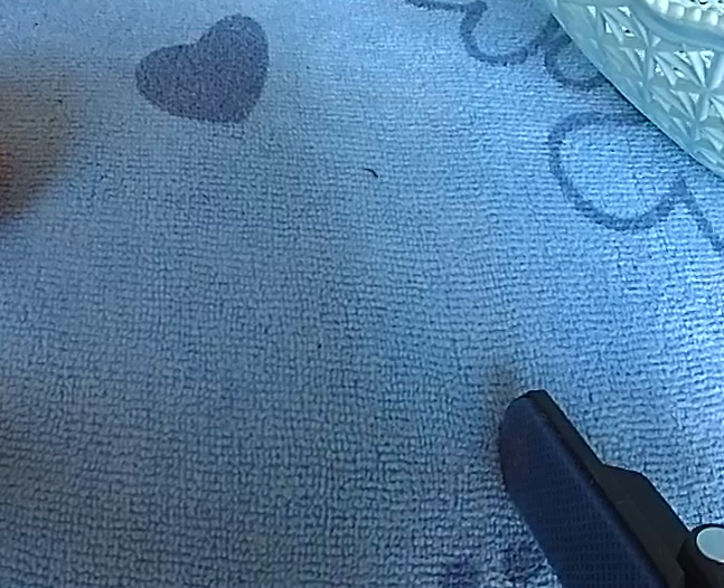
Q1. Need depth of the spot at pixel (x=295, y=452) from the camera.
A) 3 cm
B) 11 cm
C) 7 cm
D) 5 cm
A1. B) 11 cm

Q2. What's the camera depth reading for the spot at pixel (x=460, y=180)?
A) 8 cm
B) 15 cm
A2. B) 15 cm

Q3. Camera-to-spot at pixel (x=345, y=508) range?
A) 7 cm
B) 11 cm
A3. B) 11 cm

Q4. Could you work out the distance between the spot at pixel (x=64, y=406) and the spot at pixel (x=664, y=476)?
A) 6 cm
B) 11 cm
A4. B) 11 cm

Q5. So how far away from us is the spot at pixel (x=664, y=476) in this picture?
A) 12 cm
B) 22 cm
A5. A) 12 cm

